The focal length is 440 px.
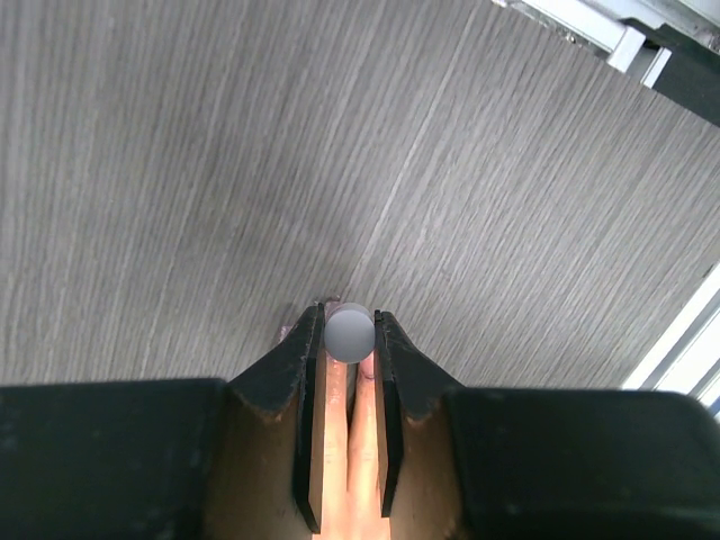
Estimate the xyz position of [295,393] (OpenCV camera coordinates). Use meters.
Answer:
(-0.012, 0.022, 0.079)

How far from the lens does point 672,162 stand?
177 millimetres

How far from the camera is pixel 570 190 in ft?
0.583

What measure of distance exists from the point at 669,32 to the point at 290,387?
0.204 meters

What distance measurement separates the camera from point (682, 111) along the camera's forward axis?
0.556ft

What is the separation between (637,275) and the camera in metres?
0.197

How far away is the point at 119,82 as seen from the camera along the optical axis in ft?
0.477

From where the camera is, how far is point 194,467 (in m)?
0.032

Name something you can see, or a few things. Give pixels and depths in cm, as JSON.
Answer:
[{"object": "brush cap", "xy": [350, 333], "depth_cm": 12.8}]

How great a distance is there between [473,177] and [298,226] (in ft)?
0.231

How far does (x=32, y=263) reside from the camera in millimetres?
167

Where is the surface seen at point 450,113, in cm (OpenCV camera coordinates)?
(3.2, -5.7, 16.0)

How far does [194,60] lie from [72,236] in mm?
80

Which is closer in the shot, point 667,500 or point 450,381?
point 667,500

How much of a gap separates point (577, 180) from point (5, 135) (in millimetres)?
210

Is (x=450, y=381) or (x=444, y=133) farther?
(x=444, y=133)

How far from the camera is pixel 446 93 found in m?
0.158

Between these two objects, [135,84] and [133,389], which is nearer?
[133,389]
